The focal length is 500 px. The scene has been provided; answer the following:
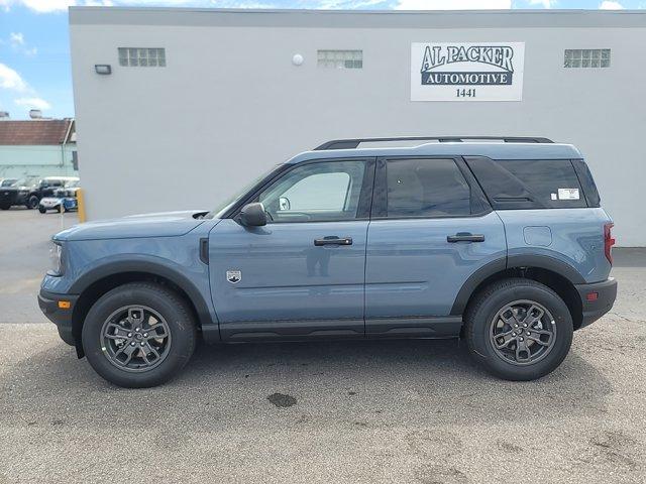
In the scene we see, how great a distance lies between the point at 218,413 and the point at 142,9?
911 cm

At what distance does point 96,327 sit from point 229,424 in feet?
4.39

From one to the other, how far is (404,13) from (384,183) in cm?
731

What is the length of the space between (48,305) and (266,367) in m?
1.82

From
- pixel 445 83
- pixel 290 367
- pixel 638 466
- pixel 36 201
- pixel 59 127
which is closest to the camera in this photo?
pixel 638 466

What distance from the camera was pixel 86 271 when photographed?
12.6ft

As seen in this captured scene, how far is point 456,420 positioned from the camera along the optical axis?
3.42 metres

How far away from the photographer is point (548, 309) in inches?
157

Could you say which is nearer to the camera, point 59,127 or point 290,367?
point 290,367

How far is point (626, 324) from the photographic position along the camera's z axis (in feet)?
18.2

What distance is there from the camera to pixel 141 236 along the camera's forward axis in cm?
387

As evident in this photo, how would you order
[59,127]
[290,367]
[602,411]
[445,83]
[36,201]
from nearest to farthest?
[602,411] → [290,367] → [445,83] → [36,201] → [59,127]

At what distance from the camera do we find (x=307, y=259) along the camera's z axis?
3.85 meters

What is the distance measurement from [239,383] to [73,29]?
9.13 m

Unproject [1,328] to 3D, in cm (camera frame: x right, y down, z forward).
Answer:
(-360, 97, 561)

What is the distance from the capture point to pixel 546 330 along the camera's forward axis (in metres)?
4.03

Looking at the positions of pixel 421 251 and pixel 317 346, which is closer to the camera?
pixel 421 251

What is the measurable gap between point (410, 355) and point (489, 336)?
87cm

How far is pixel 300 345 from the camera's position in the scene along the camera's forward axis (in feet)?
16.0

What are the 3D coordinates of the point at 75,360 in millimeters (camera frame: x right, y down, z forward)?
(-2286, 1094, 4617)

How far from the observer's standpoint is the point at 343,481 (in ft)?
9.07

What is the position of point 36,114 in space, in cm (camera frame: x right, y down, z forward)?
(-2612, -1165, 4569)

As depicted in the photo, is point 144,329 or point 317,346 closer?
point 144,329
